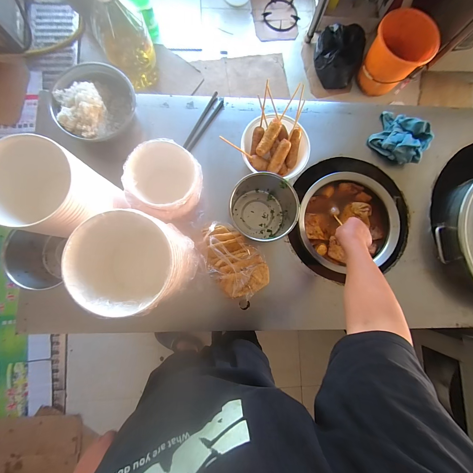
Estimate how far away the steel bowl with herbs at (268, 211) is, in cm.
56.0
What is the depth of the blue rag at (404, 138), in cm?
62.9
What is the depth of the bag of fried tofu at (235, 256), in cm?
53.7
